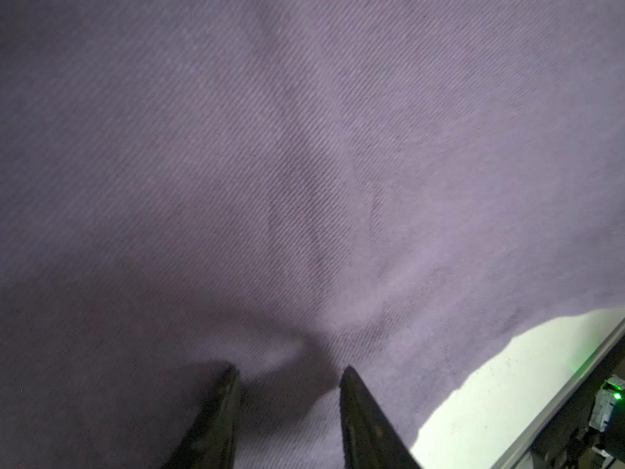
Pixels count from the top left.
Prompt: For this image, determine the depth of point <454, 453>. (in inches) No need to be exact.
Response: I'd estimate 8 in.

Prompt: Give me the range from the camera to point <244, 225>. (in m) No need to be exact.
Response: I'd estimate 0.08 m.

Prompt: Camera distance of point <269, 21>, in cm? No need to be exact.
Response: Point <269, 21> sits about 6 cm away.

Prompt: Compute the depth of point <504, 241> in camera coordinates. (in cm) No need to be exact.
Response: Looks like 13 cm.

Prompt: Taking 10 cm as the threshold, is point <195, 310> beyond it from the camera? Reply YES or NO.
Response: NO.

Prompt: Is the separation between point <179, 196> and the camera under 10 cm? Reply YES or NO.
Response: YES.

